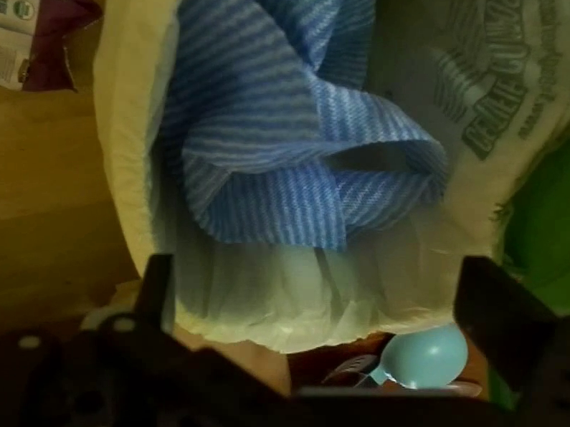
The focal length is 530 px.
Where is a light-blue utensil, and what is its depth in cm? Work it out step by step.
Position in the image: (425, 357)
Edges: (381, 369), (467, 350)
Span in pixels = √((467 − 381)² + (369 − 350)²) = 88 px
Physical span ≈ 6.9 cm
Distance from the camera = focal length × physical span ÷ span in pixels = 530 × 6.9 ÷ 88 = 41.6 cm
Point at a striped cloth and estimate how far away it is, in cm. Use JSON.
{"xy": [254, 120], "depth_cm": 23.0}
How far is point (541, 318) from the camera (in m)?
0.125
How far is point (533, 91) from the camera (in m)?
0.222
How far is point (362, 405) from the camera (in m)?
0.093
